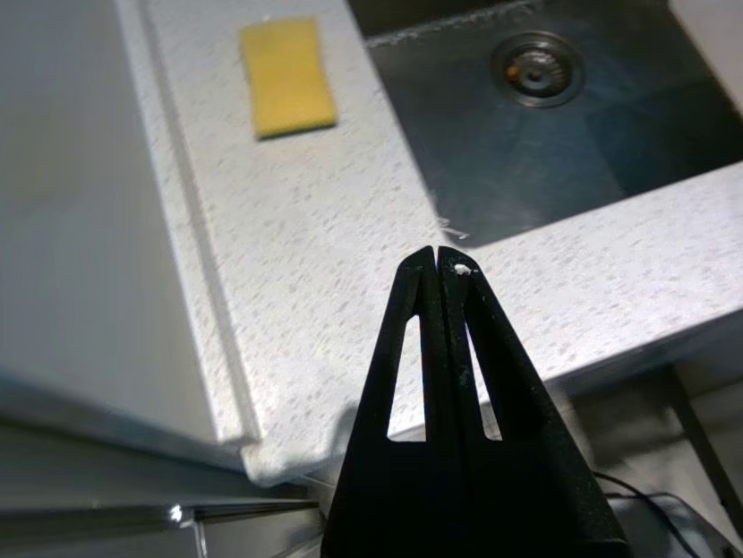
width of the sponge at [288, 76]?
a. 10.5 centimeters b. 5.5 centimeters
b
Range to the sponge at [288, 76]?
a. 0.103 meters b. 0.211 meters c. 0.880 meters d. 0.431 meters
d
